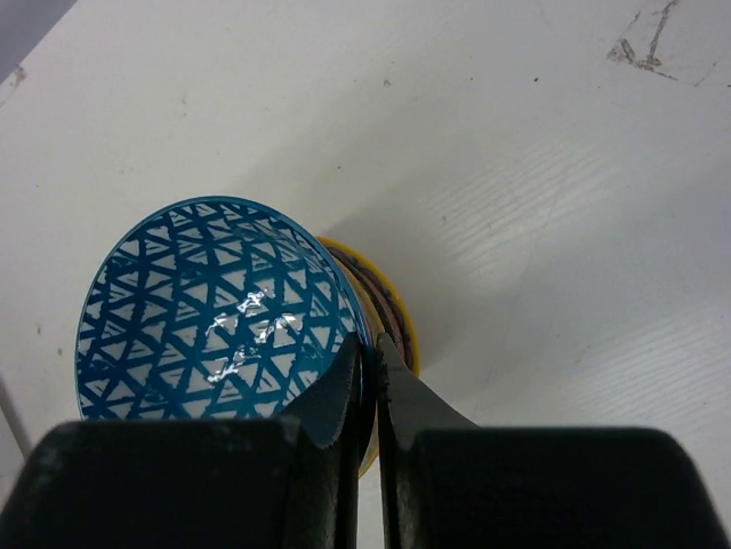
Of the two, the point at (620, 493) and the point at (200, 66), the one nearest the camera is the point at (620, 493).
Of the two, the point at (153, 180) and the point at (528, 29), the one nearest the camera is the point at (528, 29).
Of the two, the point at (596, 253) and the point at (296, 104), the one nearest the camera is the point at (596, 253).
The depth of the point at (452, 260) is 25.0 cm.
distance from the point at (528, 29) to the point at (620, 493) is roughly 25.5 cm
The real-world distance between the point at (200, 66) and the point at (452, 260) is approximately 20.9 cm.
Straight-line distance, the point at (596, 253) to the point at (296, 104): 19.2 cm.
